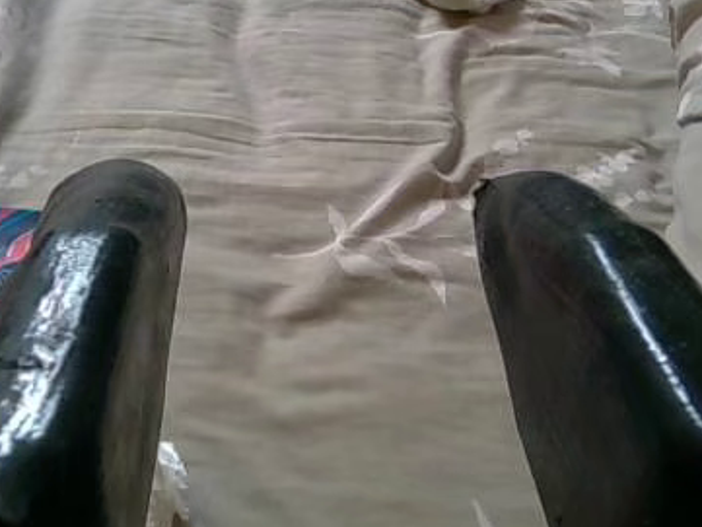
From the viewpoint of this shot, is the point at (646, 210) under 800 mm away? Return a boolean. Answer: True
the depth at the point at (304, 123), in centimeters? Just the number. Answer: 53.9
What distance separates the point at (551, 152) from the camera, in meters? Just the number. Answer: 0.551
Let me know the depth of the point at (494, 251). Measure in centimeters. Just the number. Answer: 9.7
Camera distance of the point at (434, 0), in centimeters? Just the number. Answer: 63.8
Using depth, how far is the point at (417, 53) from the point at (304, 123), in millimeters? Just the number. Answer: 124
